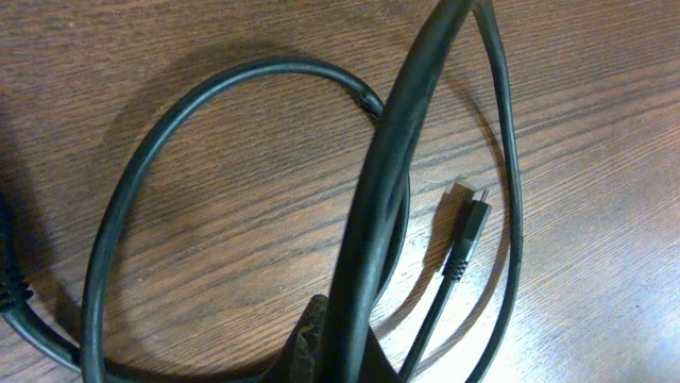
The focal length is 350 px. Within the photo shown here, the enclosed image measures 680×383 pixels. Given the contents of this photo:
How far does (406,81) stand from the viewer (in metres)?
0.064

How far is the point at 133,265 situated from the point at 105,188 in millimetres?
27

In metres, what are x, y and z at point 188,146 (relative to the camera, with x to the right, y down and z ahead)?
(-0.052, -0.016, 0.117)

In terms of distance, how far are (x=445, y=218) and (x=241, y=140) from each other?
100 mm

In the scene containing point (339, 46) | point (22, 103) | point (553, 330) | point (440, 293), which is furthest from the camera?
point (553, 330)

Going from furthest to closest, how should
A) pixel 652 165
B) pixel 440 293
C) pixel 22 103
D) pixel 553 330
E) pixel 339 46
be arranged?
1. pixel 652 165
2. pixel 553 330
3. pixel 440 293
4. pixel 339 46
5. pixel 22 103

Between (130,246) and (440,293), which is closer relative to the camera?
(130,246)

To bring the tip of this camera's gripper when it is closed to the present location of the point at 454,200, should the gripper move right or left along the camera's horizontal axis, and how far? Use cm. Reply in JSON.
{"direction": "right", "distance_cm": 5.5}

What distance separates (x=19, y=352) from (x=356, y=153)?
0.129 meters

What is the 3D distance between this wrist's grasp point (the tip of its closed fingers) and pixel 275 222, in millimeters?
49

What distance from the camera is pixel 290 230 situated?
0.443 feet

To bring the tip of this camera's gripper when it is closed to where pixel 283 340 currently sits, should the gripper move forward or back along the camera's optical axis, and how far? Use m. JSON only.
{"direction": "forward", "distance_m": 0.044}

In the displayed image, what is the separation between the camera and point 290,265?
13.7 cm

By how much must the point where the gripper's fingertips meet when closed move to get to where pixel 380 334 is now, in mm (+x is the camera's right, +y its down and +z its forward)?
(19, 31, 63)

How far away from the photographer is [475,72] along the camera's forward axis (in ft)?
0.532

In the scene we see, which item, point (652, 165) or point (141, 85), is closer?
point (141, 85)

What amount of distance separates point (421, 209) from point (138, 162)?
0.374ft

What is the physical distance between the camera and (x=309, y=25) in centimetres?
12.9

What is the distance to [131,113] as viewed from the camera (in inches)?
4.31

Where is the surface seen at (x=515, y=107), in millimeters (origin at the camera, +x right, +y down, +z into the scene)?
(89, -43, 175)

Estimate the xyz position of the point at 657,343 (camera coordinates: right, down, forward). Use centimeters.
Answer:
(24.3, 11.6, 26.3)

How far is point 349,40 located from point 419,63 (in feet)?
0.263

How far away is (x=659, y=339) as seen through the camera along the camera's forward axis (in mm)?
264

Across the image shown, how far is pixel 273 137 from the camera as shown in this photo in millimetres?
128

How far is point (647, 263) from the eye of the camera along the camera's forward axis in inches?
9.60

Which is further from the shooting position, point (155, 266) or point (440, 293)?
point (440, 293)

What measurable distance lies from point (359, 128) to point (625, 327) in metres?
0.250
